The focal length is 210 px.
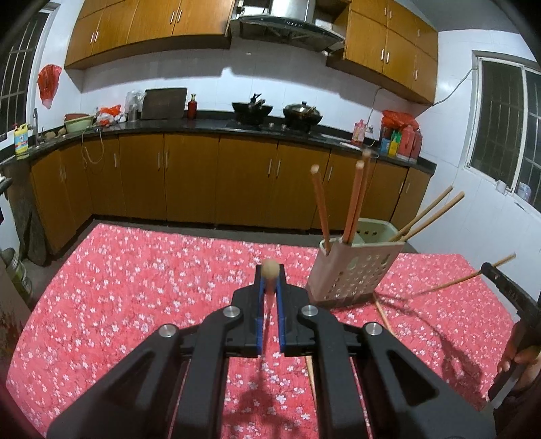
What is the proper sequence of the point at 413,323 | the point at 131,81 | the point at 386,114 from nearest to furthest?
the point at 413,323, the point at 131,81, the point at 386,114

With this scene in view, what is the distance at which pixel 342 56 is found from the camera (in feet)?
3.947

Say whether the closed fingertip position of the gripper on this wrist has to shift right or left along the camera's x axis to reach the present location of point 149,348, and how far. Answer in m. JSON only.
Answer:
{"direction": "left", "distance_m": 0.038}

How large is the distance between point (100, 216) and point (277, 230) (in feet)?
5.174

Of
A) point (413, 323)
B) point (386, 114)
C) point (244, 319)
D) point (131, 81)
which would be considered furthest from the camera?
point (386, 114)

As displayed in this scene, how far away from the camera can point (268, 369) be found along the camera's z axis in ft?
0.715

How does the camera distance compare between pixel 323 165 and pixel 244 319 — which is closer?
pixel 244 319

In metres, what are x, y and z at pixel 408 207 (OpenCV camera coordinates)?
(1.340, -0.128, 1.690)

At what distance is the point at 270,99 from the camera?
1.616 meters

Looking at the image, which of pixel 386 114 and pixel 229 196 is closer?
pixel 229 196

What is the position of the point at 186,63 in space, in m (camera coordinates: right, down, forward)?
(-0.736, -1.383, 1.339)

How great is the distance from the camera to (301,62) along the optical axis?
1.463 m

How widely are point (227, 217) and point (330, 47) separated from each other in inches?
66.38

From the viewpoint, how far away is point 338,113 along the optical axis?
174.0 cm

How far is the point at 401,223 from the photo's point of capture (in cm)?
177.8

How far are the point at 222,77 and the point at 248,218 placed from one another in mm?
1258

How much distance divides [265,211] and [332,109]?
1180 millimetres

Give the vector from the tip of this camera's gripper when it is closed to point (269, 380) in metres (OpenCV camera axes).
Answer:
(0.000, 0.166, 0.074)

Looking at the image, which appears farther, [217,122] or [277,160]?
[217,122]

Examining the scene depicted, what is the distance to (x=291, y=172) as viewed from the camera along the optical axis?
4.610 ft

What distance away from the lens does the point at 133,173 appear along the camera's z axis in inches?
48.37

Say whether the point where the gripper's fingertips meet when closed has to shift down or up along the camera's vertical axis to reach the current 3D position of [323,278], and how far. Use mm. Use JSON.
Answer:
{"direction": "down", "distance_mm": 49}

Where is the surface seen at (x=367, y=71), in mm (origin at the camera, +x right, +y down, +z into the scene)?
(839, -1281, 1291)

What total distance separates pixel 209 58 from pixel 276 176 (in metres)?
1.251

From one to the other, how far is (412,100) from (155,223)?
111.61 inches

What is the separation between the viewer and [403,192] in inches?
62.68

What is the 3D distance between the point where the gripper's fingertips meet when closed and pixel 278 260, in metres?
0.290
